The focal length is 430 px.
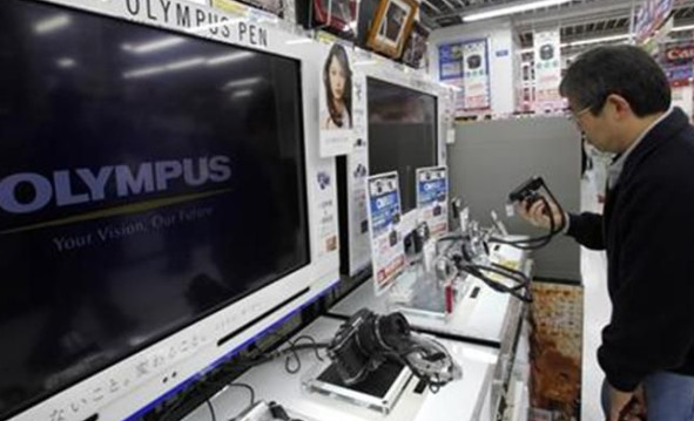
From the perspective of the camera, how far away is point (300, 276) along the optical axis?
1.28 metres

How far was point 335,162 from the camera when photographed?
1.50 metres

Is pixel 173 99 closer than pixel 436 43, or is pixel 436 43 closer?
pixel 173 99

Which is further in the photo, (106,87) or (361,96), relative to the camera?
(361,96)

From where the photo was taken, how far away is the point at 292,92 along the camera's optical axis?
4.03 feet

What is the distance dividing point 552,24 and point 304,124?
303 inches

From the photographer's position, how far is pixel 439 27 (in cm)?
684

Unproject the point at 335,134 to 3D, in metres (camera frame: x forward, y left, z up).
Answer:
(1.40, 0.04, 0.25)

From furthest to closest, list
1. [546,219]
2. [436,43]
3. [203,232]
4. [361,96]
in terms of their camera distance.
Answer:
[436,43], [546,219], [361,96], [203,232]

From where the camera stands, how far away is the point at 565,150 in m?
2.61

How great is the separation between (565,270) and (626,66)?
1.57m

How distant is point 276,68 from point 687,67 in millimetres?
13183

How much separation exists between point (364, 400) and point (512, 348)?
0.79 meters

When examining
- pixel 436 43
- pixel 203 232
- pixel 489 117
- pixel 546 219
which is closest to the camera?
pixel 203 232

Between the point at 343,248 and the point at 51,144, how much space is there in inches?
43.8

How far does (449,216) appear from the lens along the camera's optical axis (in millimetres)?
2610

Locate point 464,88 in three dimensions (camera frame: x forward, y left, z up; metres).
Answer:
(6.70, -1.77, 1.86)

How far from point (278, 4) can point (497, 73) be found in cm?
606

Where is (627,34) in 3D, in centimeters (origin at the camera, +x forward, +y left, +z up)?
(992, -613, 387)

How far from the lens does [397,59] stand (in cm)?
241

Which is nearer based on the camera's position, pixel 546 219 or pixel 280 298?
pixel 280 298

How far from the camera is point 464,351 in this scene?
1.35 metres

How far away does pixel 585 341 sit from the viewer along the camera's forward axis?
3.63m
